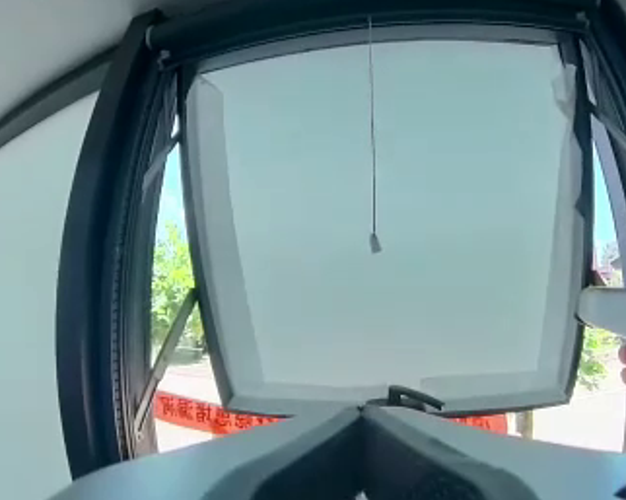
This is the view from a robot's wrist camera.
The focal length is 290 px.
I need to know if the sash handle seen at (415, 397) is closer than 340 mm to the camera.
no
Camera distance of the point at (263, 318)? Reply in plain English.
627 mm or so.
For this image, is the point at (152, 450) less than 200 mm away from the camera?
no
Does the point at (452, 63) lie beyond 1000 mm of the camera?
no
For this image, determine the depth of the point at (395, 240). Reply in plain English.
Depth: 534 mm.
Estimate the camera's range to the point at (271, 331). Reply in plain English.
It's 628 mm away.
Which of the point at (212, 347) and the point at (352, 211) is at the front, depth-wise? Reply in plain English.
That would be the point at (352, 211).
